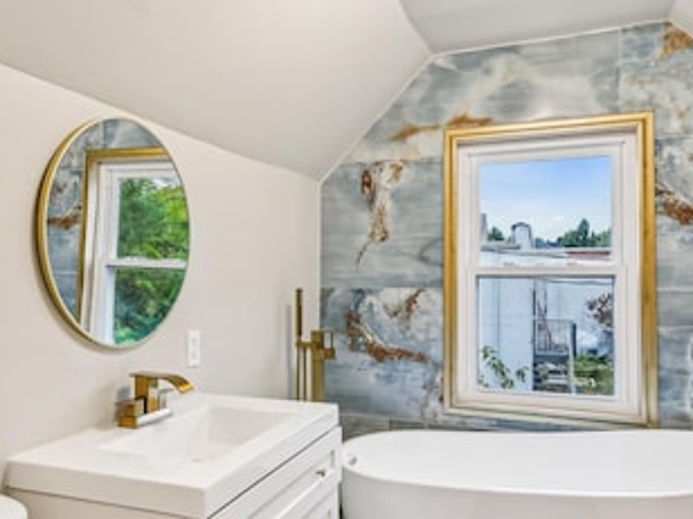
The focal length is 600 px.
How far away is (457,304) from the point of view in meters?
2.98

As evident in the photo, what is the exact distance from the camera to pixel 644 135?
8.94 feet

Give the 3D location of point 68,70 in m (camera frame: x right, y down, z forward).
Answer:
(-0.73, -0.49, 1.52)

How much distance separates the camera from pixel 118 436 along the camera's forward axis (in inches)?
61.2

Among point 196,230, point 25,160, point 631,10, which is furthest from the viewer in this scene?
point 631,10

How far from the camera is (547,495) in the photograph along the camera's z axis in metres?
2.01

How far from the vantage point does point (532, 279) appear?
2972 millimetres

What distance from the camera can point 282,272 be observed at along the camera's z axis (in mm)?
2753

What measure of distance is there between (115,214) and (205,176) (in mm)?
518

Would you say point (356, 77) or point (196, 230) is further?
point (356, 77)

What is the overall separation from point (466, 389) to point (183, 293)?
1.56m

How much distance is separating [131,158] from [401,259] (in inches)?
62.2

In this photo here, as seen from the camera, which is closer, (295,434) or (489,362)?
(295,434)

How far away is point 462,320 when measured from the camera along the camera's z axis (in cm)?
299

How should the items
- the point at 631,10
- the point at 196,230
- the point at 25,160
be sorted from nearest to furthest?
1. the point at 25,160
2. the point at 196,230
3. the point at 631,10

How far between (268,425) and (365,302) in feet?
4.32

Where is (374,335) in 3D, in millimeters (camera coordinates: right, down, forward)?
(127, 386, 3054)

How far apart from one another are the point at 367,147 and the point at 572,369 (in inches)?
56.7

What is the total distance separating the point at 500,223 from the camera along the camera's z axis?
301cm

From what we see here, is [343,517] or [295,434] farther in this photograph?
[343,517]

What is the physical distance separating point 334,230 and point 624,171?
136 cm

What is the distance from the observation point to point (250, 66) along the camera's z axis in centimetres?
205

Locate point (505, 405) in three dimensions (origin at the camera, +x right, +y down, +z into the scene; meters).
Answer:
(0.73, 0.69, 2.90)
